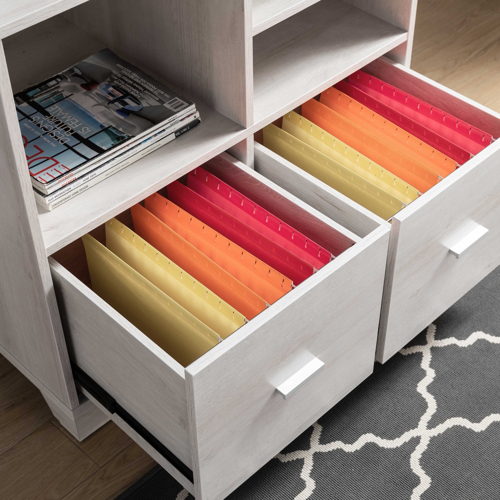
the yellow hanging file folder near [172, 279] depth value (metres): 1.4
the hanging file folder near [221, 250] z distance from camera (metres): 1.5
